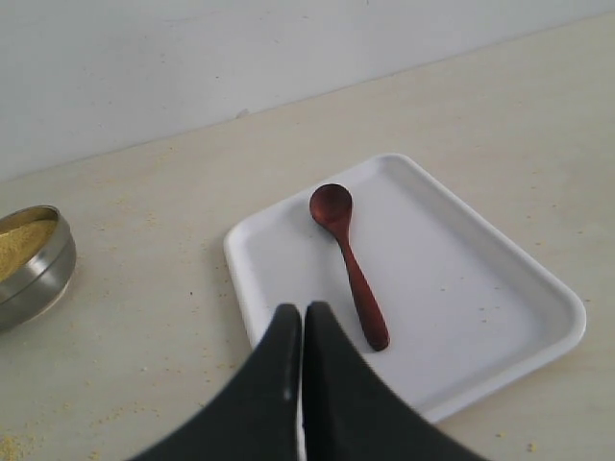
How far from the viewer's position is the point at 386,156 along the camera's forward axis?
481 mm

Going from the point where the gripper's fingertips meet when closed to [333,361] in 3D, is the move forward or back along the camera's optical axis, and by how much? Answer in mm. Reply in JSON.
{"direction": "back", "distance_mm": 33}

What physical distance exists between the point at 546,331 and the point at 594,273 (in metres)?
0.056

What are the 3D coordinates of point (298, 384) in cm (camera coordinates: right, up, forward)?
(-0.1, -3.1, 8.4)

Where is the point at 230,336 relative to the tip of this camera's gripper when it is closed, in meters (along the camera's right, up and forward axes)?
(-0.059, -0.067, 0.253)

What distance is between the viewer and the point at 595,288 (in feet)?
0.992

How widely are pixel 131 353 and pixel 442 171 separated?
0.319 metres

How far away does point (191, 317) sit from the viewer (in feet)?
1.325

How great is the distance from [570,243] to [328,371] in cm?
31.1

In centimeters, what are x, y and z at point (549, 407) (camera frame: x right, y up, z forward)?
(13.1, -10.6, 25.7)

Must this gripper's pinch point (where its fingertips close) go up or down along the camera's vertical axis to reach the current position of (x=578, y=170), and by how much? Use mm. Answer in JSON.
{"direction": "up", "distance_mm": 65}

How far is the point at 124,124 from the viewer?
0.732 metres

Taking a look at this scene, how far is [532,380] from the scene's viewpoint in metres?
0.272

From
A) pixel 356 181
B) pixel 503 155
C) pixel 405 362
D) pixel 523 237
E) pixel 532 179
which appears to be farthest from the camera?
pixel 356 181

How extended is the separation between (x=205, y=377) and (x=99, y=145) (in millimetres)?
535

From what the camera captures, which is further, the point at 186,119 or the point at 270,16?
the point at 186,119

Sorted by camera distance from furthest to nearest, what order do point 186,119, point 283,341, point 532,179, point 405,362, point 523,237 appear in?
point 186,119 > point 532,179 > point 523,237 > point 405,362 > point 283,341

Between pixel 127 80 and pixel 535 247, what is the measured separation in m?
0.581

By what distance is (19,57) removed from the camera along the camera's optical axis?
2.194 ft

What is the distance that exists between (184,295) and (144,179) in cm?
27.5

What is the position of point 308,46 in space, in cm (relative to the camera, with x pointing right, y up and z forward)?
(0.5, 21.9, 63.6)

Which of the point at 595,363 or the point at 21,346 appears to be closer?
the point at 595,363

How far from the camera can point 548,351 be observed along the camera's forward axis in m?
0.276

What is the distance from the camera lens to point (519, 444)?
248 millimetres

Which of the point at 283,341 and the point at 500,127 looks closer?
the point at 283,341

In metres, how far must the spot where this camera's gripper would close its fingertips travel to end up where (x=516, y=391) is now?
0.204

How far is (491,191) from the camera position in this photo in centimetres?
40.6
